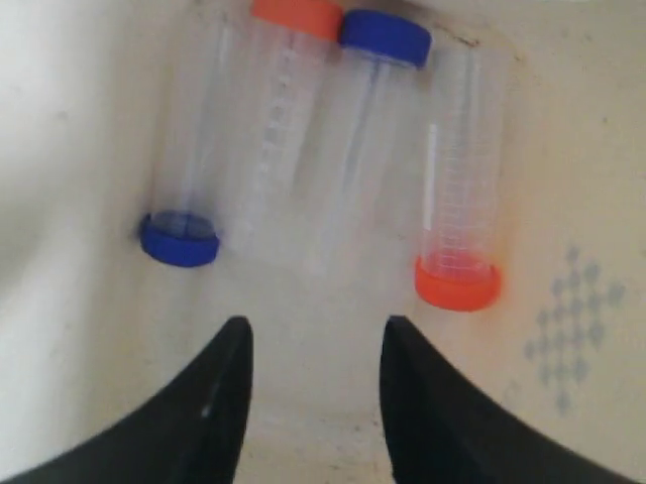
**Question:** How big is the depth gap between the point at (495, 329) and the point at (65, 163)?
**Answer:** Around 55 mm

**Question:** How big is the depth gap between the point at (420, 204) and the point at (96, 33)?
**Answer:** Around 76 mm

**Question:** How big is the depth gap between the point at (440, 339) and the point at (598, 389)?
**Answer:** Around 106 mm

**Question:** Give me the depth of the point at (440, 446).
**Answer:** Around 71 mm

**Question:** Based on this photo, what's the distance between the point at (65, 163) and the point at (598, 389)?
**Answer:** Around 175 mm

**Question:** Any idea how far the point at (420, 204) is from the point at (440, 339)?
**Answer:** Around 71 mm

**Question:** Say how far the point at (96, 33) is from the point at (495, 329).
**Answer:** Around 188 mm

